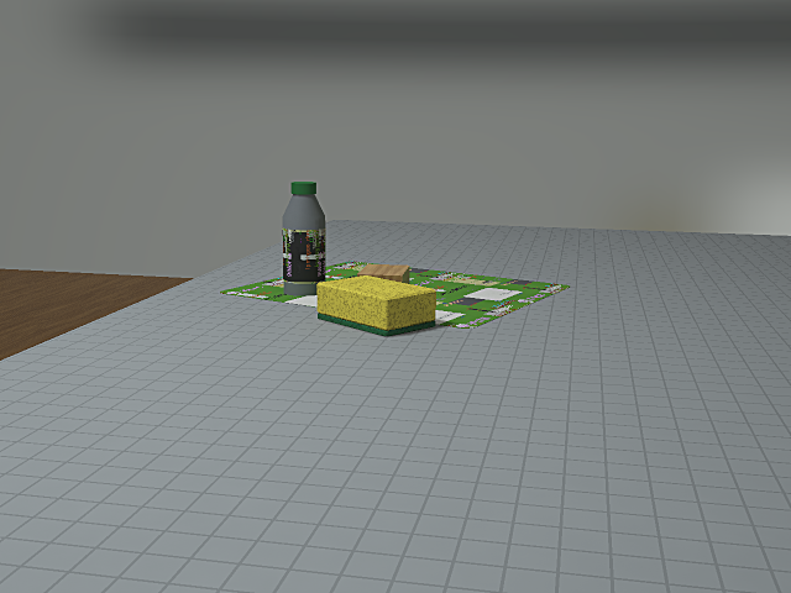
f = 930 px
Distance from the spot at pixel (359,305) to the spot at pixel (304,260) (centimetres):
19
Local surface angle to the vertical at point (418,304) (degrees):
0
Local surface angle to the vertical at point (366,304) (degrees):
0
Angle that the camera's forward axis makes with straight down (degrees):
79
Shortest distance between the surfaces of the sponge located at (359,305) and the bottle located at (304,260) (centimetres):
10
